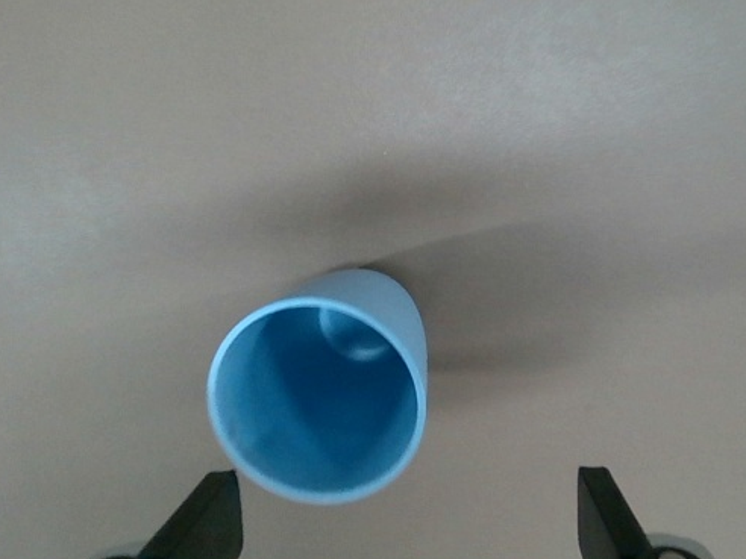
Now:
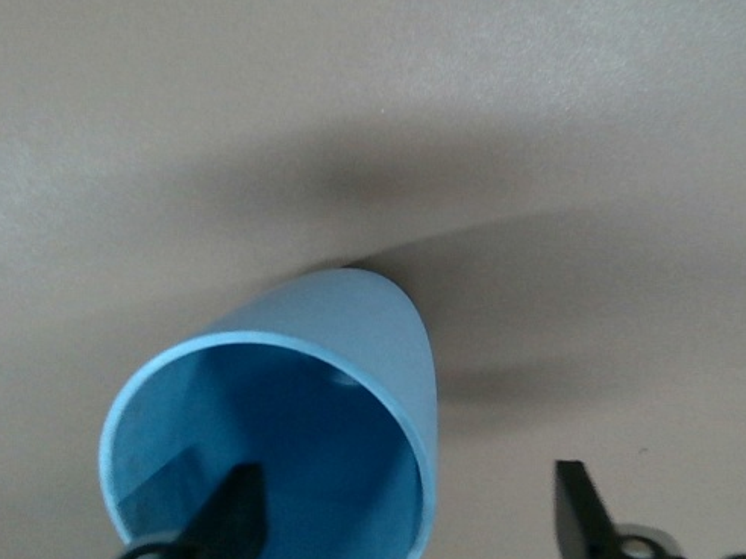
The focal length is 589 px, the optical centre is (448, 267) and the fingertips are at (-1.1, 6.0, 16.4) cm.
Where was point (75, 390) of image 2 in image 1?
[149, 370]
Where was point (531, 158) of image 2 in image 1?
[509, 181]
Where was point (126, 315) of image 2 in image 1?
[190, 309]
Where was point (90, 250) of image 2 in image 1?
[163, 259]
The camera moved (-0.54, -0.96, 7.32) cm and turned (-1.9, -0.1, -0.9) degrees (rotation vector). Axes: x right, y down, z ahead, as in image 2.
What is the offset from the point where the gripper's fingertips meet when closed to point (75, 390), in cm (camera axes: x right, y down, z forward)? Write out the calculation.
Same point in image 1: (149, 370)
Lens distortion: small
Without the rotation = (149, 370) rotated by (1.9, 0.1, 0.9) degrees = (150, 345)
Parallax in x = 150 − 75 = 75 px
Pixels from centre = 150 − 448 = -298 px
Depth = (focal length × move right − pixels from centre × move ahead) ÷ parallax = (589 × (-0.54) − (-298) × 7.32) ÷ 75 = (-318.06 − (-2181.36)) ÷ 75 = 1863.3 ÷ 75 = 24.8 cm
Right of the camera ≈ -15.9 cm
Down from the camera ≈ 5.2 cm
From the fingertips = (right, down, depth) − fingertips = (-15.9, 5.2, 24.8) − (-1.1, 6.0, 16.4) = (-14.8, -0.8, 8.4) cm
Would closing now pinch that exact spot? no
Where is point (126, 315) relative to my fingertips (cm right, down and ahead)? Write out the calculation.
Same point in image 1: (190, 309)
Lens distortion: small
Without the rotation = (190, 309) rotated by (1.9, 0.1, 0.9) degrees = (191, 285)
Parallax in x = 191 − 126 = 65 px
Pixels from centre = 191 − 448 = -257 px
Depth = (focal length × move right − pixels from centre × move ahead) ÷ parallax = (589 × (-0.54) − (-257) × 7.32) ÷ 65 = (-318.06 − (-1881.24)) ÷ 65 = 1563.18 ÷ 65 = 24.0 cm
Right of the camera = (x − centre x) × depth ÷ focal length = (126 − 448) × 24.0 ÷ 589 = -13.1 cm
Down from the camera = (y − centre y) × depth ÷ focal length = (315 − 267) × 24.0 ÷ 589 = 2.0 cm
From the fingertips = (right, down, depth) − fingertips = (-13.1, 2.0, 24.0) − (-1.1, 6.0, 16.4) = (-12.0, -4.0, 7.6) cm
Would closing now pinch that exact spot? no
